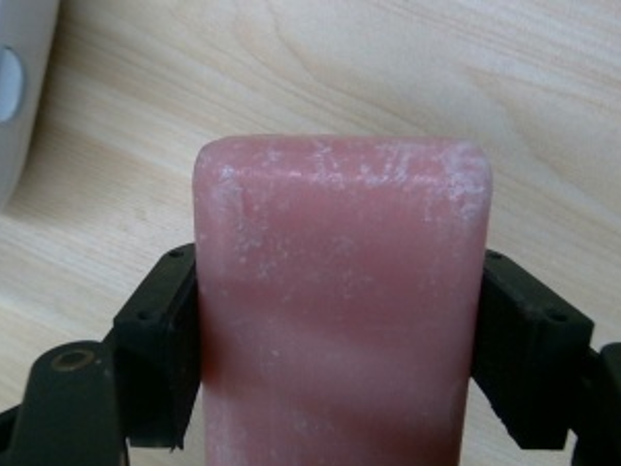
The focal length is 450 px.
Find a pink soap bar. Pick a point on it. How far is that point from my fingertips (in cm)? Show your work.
Where the fingertips would meet: pixel (327, 273), depth ≈ 11.2 cm
Pink soap bar: pixel (343, 219), depth ≈ 7.0 cm
Forward = object depth - fingertip depth = 7.0 - 11.2 = -4.2 cm
Right of the fingertips ≈ -0.1 cm
Down from the fingertips ≈ -1.1 cm
Straight-line distance = √(forward² + right² + down²) = √((-4.2)² + (-0.1)² + (-1.1)²) = 4.3 cm
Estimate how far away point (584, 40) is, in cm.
14.0
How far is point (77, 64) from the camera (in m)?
0.165
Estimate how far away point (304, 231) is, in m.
0.072
